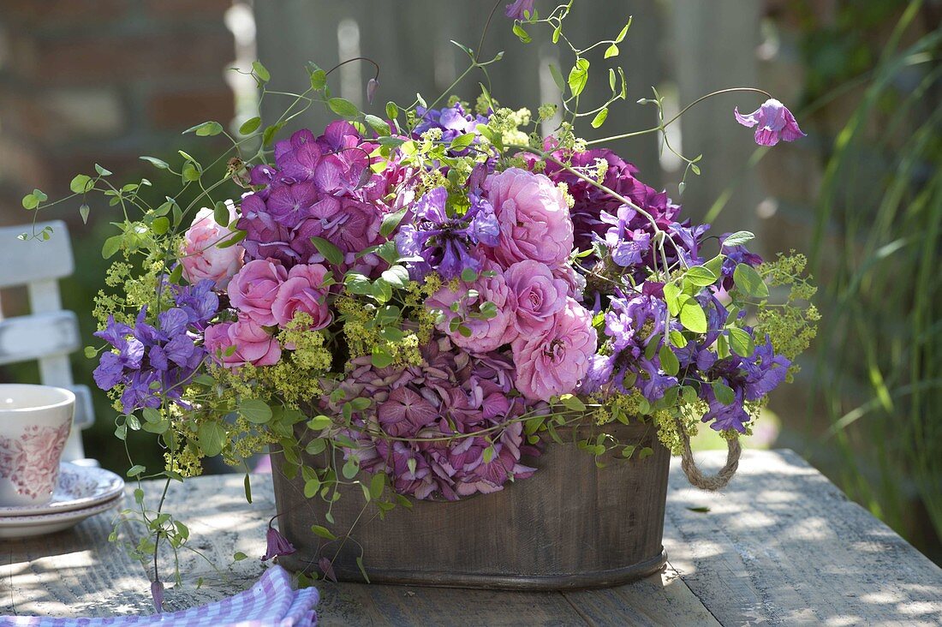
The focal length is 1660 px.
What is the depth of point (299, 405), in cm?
120.6
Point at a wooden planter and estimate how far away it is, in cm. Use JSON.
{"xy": [502, 525], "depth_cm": 123.4}
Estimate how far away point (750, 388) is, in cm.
119.7
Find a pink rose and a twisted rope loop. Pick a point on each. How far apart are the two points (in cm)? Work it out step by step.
Pink rose: at (556, 355), depth ≈ 115.2 cm
Twisted rope loop: at (698, 474), depth ≈ 125.5 cm
Difference across the image ≈ 14.5 cm
Depth difference = 125.5 - 115.2 = 10.3 cm
Distance = √(difference across the image² + depth difference²) = √(14.5² + 10.3²) = 17.8 cm
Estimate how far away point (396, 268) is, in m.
1.116
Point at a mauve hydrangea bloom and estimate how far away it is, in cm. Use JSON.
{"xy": [437, 417], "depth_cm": 118.4}
